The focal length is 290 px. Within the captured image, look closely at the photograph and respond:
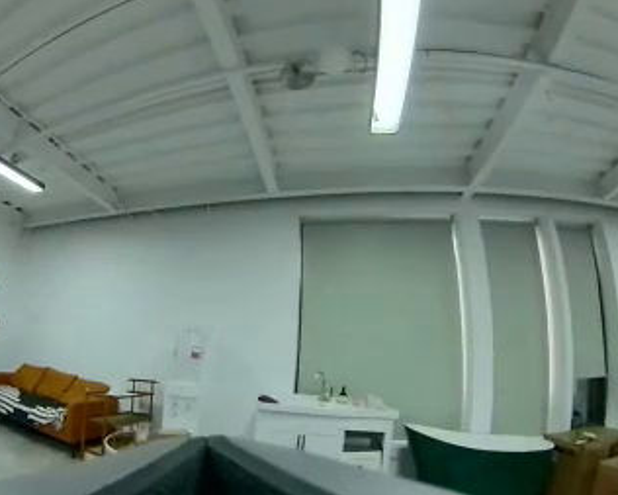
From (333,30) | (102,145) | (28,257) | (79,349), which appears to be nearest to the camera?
(333,30)

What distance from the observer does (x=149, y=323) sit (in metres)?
2.805

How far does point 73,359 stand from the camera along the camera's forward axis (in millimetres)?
2613

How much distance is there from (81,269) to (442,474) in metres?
4.407

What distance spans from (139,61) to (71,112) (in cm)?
87.0

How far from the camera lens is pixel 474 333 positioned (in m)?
2.714

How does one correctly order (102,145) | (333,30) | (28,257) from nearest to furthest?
(333,30) < (102,145) < (28,257)

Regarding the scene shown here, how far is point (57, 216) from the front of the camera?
3.218 meters

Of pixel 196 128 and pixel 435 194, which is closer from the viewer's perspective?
pixel 196 128

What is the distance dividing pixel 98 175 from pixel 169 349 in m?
2.182

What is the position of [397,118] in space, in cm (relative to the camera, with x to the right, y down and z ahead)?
(59.5, -81.9, 193.8)

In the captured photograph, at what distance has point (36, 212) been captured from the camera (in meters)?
3.292

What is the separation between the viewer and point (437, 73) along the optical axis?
6.691 feet

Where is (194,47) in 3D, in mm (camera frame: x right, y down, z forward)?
(-644, -1338, 1684)

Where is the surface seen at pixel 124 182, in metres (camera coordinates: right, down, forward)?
(-2.094, -0.837, 2.989)

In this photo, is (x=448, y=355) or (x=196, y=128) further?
(x=448, y=355)

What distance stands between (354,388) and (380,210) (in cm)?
181.1

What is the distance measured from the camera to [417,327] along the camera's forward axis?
2896 millimetres

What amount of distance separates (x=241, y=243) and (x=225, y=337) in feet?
3.384

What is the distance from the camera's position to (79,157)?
95.82 inches

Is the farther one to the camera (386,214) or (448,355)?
(386,214)

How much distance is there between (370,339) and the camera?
2.853 meters

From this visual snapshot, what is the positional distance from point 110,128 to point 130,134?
0.190 m
